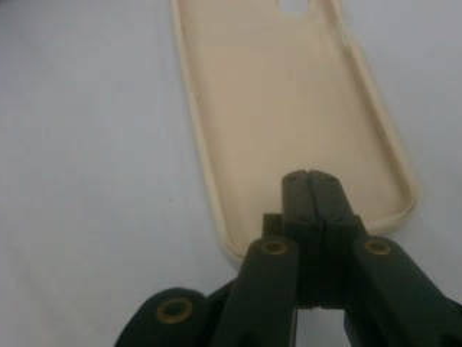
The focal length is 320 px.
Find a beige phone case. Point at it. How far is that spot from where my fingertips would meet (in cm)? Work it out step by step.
Where the fingertips would meet: at (302, 191), depth ~ 11.2 cm
Beige phone case: at (290, 116), depth ~ 14.7 cm
Forward = object depth - fingertip depth = 14.7 - 11.2 = 3.5 cm
Right of the fingertips ~ -0.3 cm
Down from the fingertips ~ -3.3 cm
Total distance = sqrt(forward**2 + right**2 + down**2) = sqrt(3.5**2 + (-0.3)**2 + (-3.3)**2) = 4.8 cm
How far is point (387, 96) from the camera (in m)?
0.149
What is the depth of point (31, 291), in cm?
12.7
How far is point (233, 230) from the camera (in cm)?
13.1
